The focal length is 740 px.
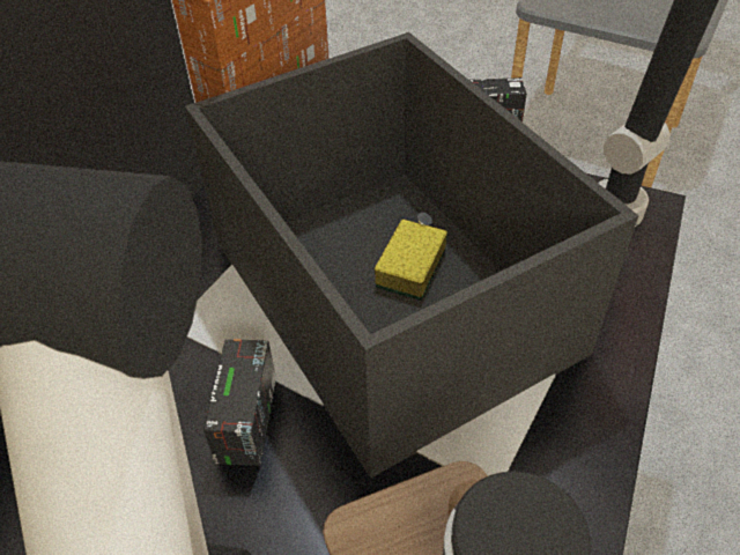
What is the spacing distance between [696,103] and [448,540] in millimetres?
2138

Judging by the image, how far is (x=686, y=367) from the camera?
1.590 metres

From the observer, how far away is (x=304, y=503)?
0.743 metres

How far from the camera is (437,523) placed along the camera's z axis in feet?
1.890

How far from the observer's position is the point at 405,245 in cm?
93.2

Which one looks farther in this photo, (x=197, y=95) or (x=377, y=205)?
(x=377, y=205)

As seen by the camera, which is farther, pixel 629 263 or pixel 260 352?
pixel 629 263

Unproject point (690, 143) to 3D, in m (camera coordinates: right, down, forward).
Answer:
(0.915, -0.381, 2.106)

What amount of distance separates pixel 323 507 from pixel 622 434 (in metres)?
0.327

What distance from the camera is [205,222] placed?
40.31 inches

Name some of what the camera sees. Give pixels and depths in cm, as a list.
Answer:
- sponge [411,259]: 91.5 cm
- box [241,402]: 74.1 cm

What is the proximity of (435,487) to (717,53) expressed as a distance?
2307 millimetres

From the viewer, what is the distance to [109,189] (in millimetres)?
326

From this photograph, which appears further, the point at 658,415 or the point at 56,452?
the point at 658,415

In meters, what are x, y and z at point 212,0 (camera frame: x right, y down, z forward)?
(-0.165, -0.290, 0.774)

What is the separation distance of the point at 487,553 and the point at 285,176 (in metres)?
0.640

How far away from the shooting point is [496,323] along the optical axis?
2.252ft

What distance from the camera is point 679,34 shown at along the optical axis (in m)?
0.791
